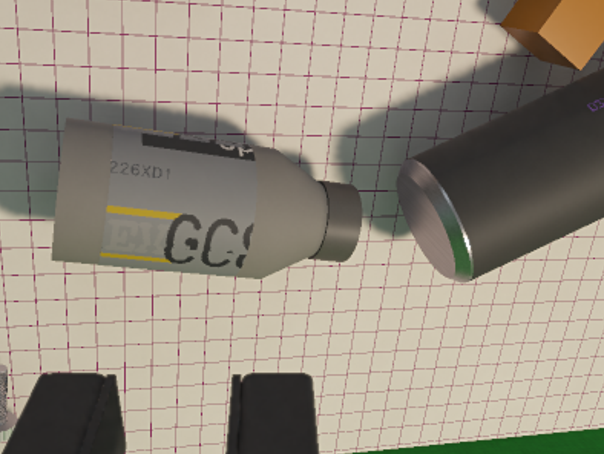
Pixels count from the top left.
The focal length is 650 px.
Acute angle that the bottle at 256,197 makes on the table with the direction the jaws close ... 13°
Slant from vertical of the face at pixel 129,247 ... 67°
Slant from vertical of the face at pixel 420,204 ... 0°
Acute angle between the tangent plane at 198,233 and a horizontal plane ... 3°
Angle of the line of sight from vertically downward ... 28°
